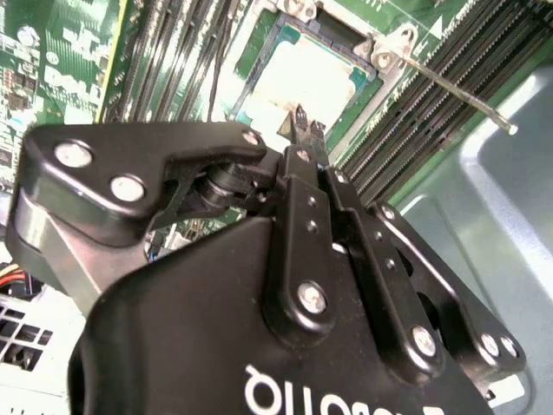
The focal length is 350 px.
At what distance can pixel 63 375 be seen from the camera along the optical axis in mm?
216

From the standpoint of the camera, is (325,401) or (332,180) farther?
(332,180)

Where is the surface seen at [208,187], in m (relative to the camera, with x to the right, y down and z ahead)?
(-0.023, -0.007, 0.117)

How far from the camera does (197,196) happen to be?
0.381 ft

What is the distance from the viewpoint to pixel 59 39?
15.4cm

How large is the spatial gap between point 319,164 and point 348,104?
4.6 centimetres

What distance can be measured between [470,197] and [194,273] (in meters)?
0.153

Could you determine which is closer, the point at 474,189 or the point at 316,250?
the point at 316,250

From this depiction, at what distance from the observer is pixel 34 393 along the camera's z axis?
0.704 ft

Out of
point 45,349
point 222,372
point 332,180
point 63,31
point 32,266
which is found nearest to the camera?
point 222,372

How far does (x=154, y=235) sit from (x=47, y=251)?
0.160 meters

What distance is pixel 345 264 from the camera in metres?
0.096

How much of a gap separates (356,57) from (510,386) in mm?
144

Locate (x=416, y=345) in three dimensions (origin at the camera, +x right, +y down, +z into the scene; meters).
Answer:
(0.029, 0.029, 0.072)

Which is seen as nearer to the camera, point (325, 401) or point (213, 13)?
point (325, 401)

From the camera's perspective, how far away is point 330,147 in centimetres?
18.8

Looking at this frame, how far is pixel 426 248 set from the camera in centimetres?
11.8

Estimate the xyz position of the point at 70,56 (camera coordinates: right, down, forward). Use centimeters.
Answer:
(-9.7, -7.1, 15.9)

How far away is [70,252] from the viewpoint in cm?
6.8

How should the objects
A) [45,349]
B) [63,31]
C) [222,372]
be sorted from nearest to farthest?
[222,372] < [63,31] < [45,349]

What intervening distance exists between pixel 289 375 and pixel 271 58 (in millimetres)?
134

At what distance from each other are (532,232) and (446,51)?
0.087m

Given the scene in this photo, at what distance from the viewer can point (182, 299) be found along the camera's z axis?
0.062m
